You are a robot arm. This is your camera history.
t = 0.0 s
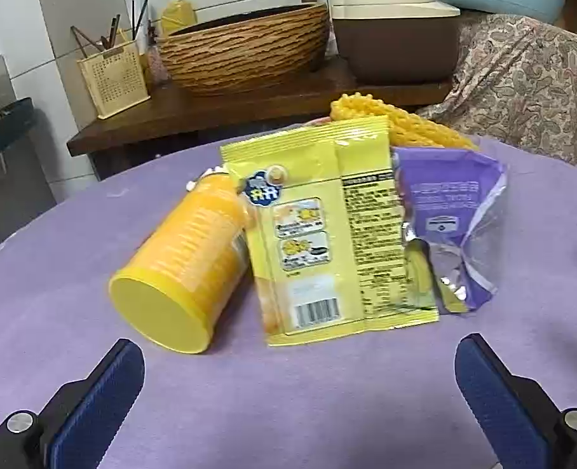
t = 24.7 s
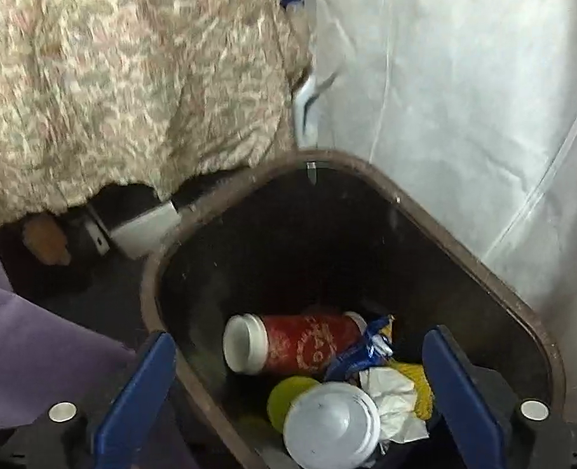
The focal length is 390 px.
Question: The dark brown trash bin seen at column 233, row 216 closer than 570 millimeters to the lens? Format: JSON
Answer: {"value": true}

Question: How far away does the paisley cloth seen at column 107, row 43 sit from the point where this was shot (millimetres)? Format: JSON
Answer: {"value_mm": 442}

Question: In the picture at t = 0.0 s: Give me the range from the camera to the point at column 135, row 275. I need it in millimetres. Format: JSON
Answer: {"value_mm": 203}

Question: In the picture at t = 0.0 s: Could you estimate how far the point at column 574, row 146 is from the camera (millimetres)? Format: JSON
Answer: {"value_mm": 631}

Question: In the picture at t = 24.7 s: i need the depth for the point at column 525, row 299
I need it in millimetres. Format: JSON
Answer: {"value_mm": 308}

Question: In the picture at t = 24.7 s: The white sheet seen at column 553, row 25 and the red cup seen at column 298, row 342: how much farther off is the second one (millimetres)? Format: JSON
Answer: {"value_mm": 229}

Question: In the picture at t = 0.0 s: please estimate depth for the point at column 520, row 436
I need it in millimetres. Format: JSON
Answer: {"value_mm": 66}

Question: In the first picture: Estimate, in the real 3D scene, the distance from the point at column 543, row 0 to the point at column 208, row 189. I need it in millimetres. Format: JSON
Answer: {"value_mm": 761}

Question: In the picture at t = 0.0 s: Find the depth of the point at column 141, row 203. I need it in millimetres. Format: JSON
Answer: {"value_mm": 382}

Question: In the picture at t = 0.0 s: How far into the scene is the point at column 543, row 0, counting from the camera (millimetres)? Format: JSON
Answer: {"value_mm": 545}

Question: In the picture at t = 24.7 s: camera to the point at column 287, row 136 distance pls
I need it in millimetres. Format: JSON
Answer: {"value_mm": 728}

